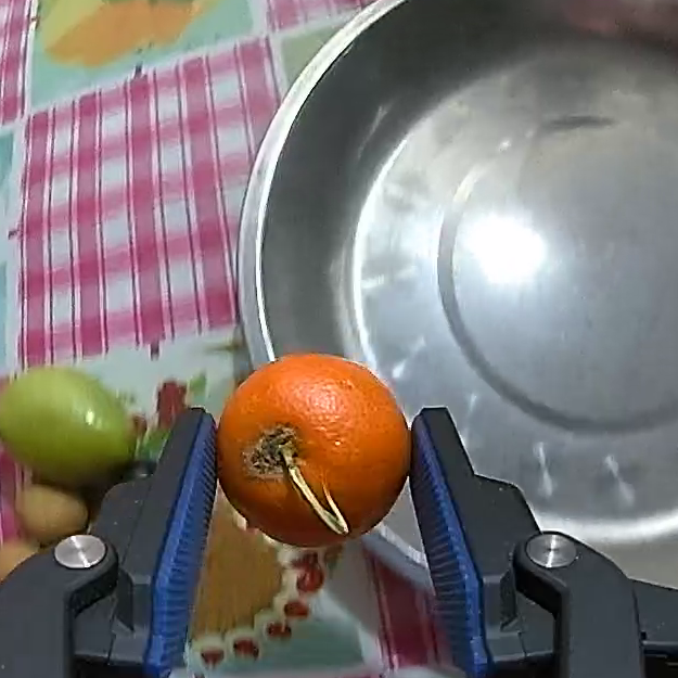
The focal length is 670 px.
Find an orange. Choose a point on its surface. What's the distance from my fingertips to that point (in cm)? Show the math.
Where the fingertips would meet: at (311, 439), depth ≈ 12.9 cm
Orange: at (311, 447), depth ≈ 10.8 cm
Forward = object depth - fingertip depth = 10.8 - 12.9 = -2.1 cm
Right of the fingertips ≈ 0.0 cm
Down from the fingertips ≈ -0.5 cm
Distance = sqrt(forward^2 + right^2 + down^2) = sqrt((-2.1)^2 + 0.0^2 + (-0.5)^2) = 2.2 cm
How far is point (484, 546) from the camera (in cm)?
7.8
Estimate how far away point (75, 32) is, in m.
0.30
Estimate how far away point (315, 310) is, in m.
0.21
